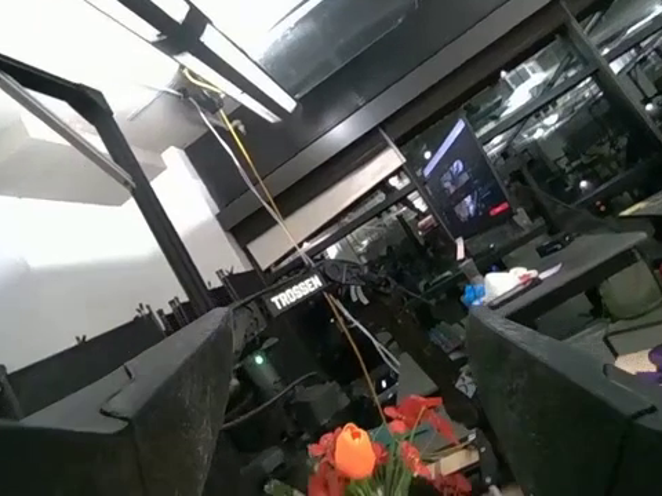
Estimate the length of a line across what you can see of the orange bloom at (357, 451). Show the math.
True span ≈ 3.9 cm
Opposite edges: (334, 451), (374, 451)
Apparent span = 374 − 334 = 40 px
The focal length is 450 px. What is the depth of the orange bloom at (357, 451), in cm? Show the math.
Depth = focal length × true span / apparent span = 450 × 3.9 / 40 = 43.9 cm
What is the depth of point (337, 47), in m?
3.309
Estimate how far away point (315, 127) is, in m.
3.555
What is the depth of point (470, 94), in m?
3.583
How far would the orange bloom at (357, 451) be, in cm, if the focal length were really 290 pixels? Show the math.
Depth = focal length × true span / apparent span = 290 × 3.9 / 40 = 28.3 cm
